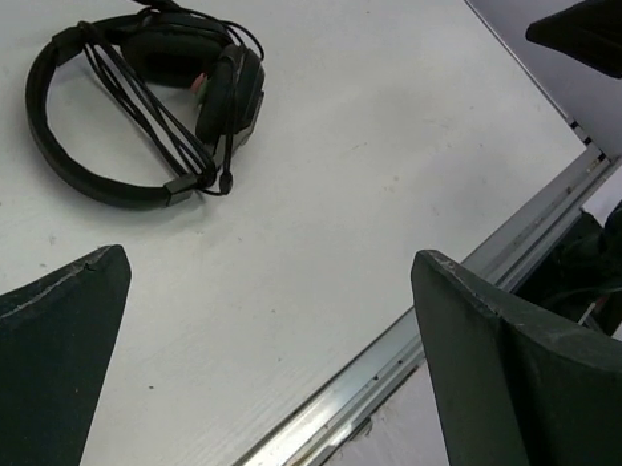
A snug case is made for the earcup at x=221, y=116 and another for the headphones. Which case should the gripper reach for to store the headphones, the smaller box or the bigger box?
the bigger box

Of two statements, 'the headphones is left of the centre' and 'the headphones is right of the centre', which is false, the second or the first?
the second

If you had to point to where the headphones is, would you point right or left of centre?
left

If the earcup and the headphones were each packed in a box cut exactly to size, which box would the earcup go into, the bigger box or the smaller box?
the smaller box

